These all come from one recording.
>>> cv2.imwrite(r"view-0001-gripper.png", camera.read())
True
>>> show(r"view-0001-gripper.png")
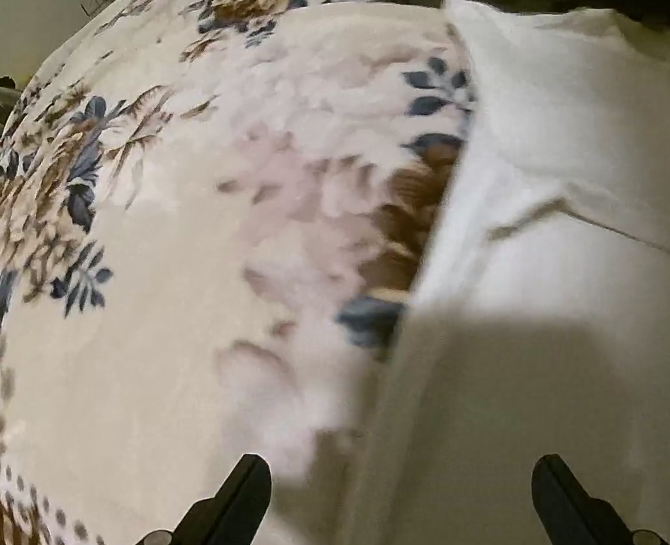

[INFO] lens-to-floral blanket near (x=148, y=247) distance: 22.6 centimetres.
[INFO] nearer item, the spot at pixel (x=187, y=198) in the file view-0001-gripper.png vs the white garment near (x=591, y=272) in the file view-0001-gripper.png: The white garment near (x=591, y=272) in the file view-0001-gripper.png.
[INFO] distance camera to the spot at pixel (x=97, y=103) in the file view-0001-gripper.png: 34.7 centimetres.
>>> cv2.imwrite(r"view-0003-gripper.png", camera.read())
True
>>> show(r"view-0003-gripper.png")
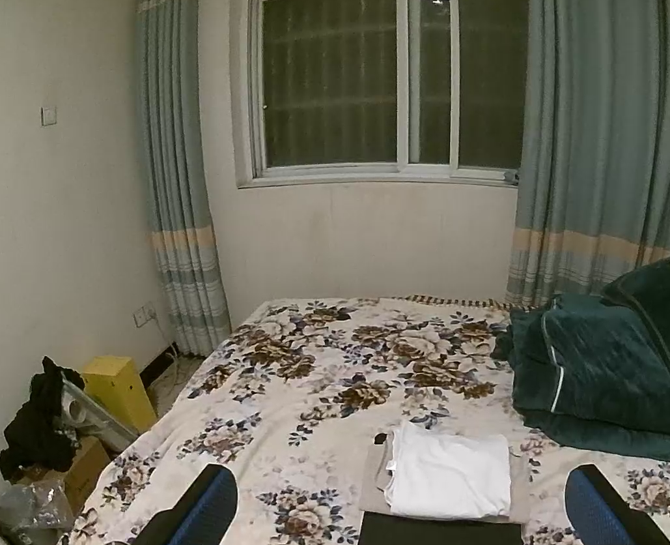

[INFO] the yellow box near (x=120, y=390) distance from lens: 148.8 centimetres.
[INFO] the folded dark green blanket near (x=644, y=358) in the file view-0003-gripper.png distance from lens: 78.9 centimetres.
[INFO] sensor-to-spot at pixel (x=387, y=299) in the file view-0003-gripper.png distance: 159.9 centimetres.
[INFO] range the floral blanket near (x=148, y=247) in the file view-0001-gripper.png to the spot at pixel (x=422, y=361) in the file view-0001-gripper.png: 17.3 centimetres.
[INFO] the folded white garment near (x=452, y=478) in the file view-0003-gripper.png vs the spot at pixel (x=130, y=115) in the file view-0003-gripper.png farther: The spot at pixel (x=130, y=115) in the file view-0003-gripper.png.
